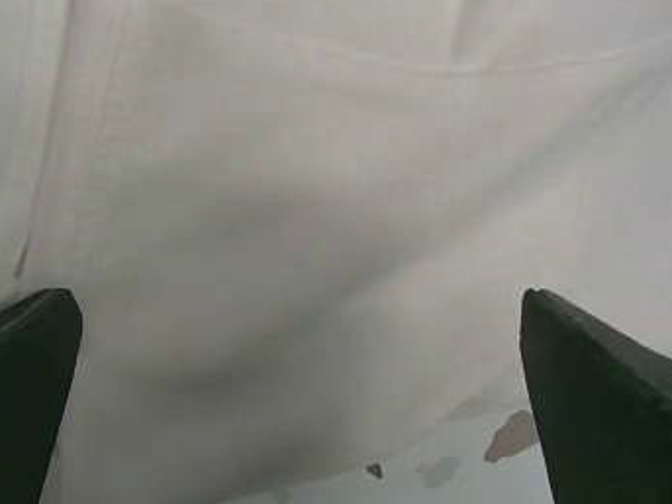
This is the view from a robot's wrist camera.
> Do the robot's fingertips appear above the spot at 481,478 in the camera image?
Yes.
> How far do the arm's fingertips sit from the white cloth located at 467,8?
94 mm in a straight line.
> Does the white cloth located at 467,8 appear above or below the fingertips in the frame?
The white cloth located at 467,8 appears above the fingertips in the frame.
